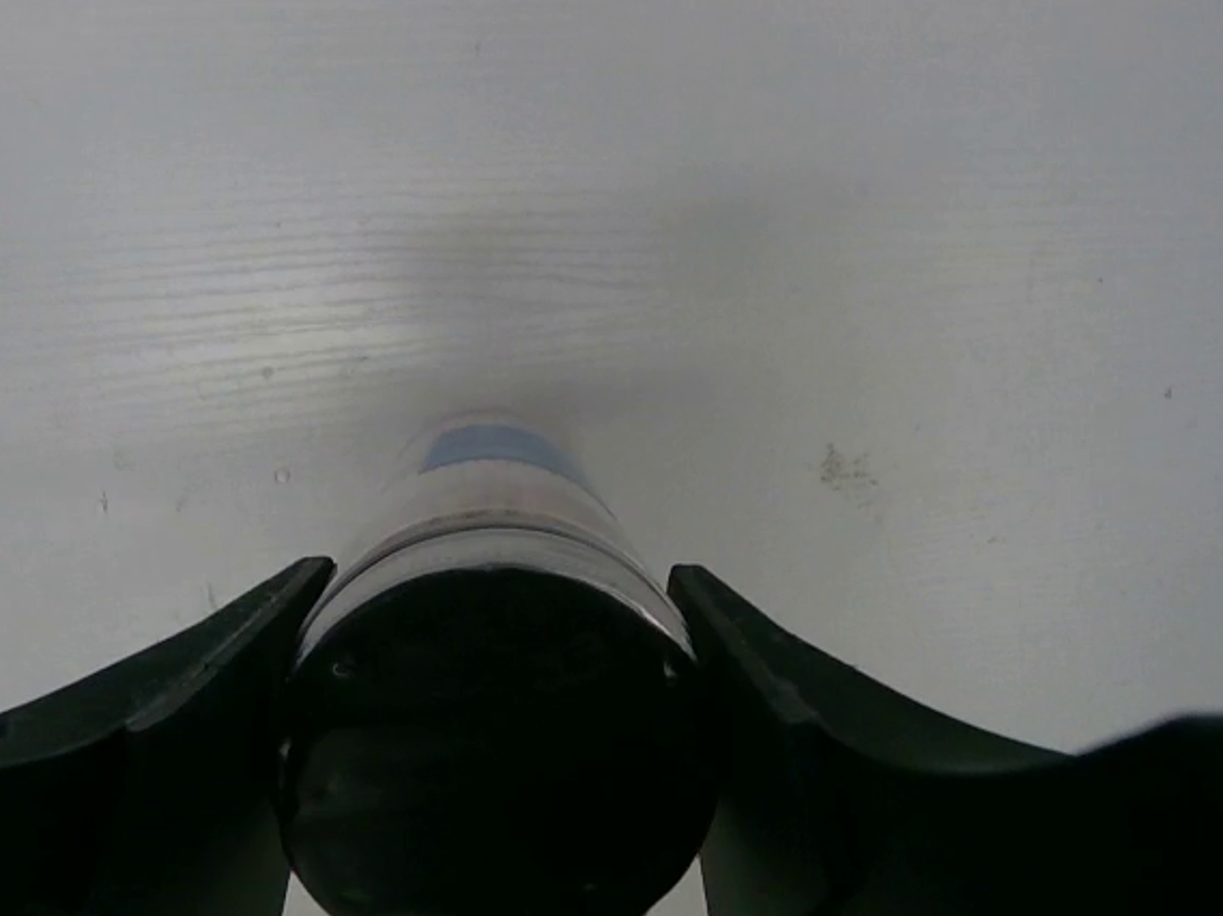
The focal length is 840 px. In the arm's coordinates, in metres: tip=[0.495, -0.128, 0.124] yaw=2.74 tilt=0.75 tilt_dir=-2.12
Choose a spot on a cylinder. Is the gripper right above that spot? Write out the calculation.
Cylinder: pixel (497, 792)
Where the gripper would land: (503, 582)
Offset right in the image: about -0.006 m
Offset up in the image: about -0.011 m
Image right, in the arm's axes = (cos(yaw), sin(yaw)) = (cos(2.74), sin(2.74)) = (-0.920, 0.391)
Image up, in the arm's axes = (-sin(yaw), cos(yaw)) = (-0.391, -0.920)
Move = offset right * image right + offset up * image up = -0.006 * (-0.920, 0.391) + (-0.011) * (-0.391, -0.920) = (0.010, 0.008) m
Target = tip + move = (0.495, -0.128) + (0.010, 0.008) = (0.505, -0.120) m
Length of the move = sqrt(0.010^2 + 0.008^2) = 0.013 m
Lined up (within 0.02 m)? 0.013 < 0.02, so yes
